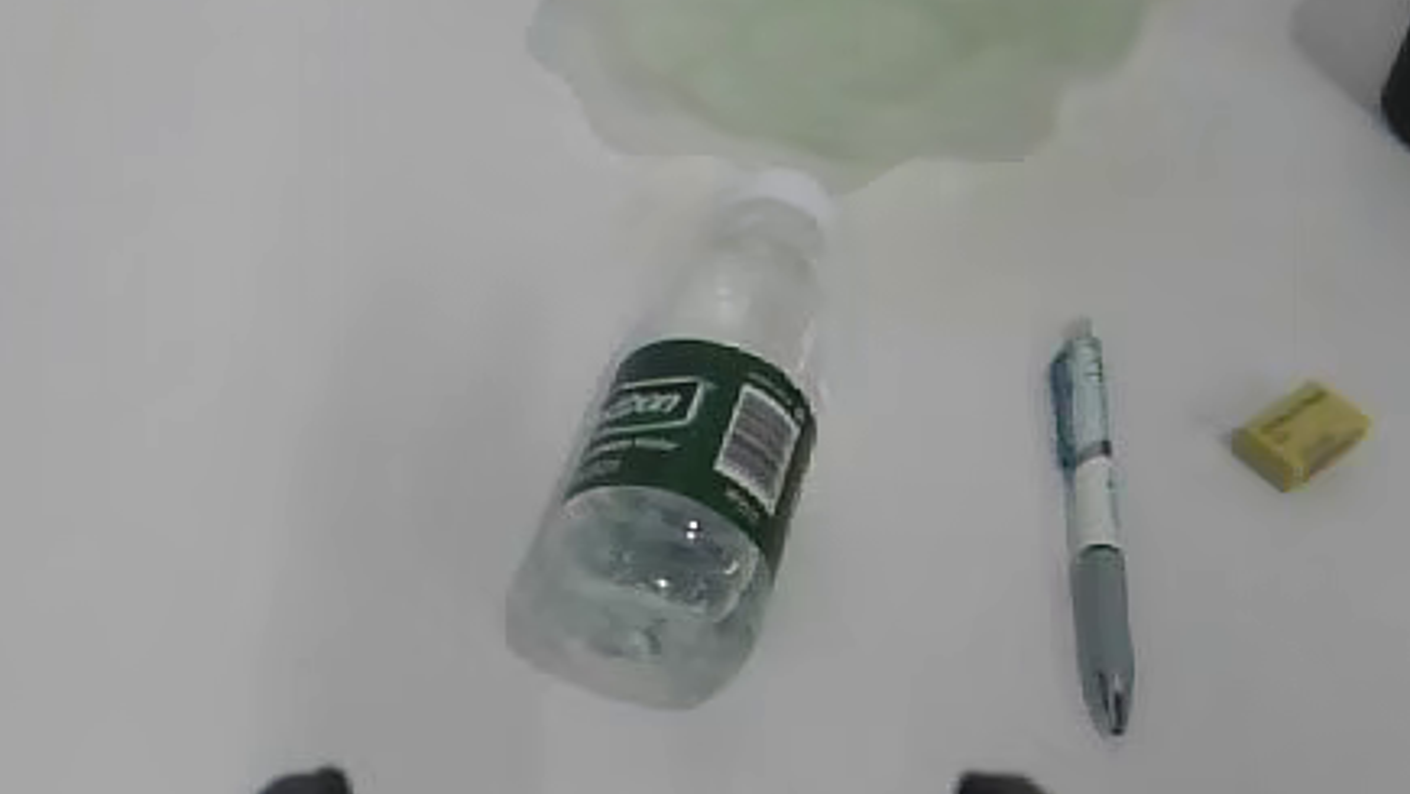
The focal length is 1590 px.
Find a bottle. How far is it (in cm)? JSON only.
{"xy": [649, 568], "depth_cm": 37.8}
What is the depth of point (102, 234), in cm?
52.3
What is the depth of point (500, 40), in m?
0.597
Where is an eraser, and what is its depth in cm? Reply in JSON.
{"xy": [1311, 429], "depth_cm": 45.1}
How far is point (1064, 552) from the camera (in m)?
0.435
